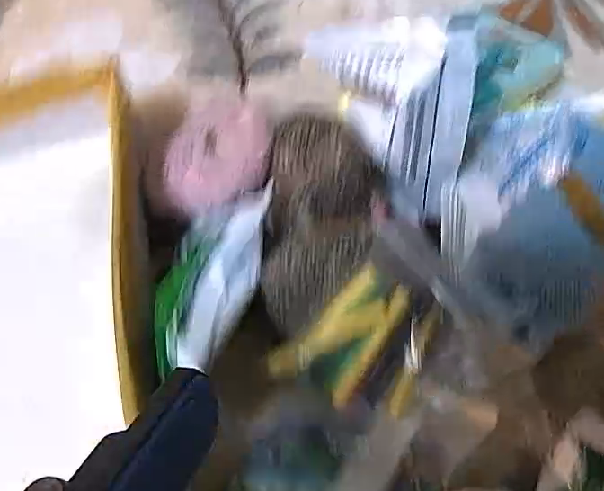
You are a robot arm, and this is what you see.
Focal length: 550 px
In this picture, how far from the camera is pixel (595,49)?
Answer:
I'd estimate 0.245 meters.
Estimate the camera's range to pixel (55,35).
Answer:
0.279 meters or so.
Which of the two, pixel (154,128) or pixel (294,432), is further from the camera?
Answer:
Pixel (154,128), it's more distant.
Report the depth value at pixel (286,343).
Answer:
0.170 meters from the camera.
